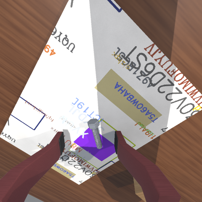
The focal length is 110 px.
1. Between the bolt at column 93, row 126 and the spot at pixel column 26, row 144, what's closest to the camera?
The bolt at column 93, row 126 is closer to the camera.
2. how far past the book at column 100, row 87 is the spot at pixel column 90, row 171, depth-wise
0.069 m behind.
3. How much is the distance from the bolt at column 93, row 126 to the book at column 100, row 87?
It comes to 0.048 m.
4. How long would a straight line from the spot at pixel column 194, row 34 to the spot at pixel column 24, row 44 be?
I'd say 0.177 m.
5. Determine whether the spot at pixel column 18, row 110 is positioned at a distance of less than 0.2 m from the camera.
yes
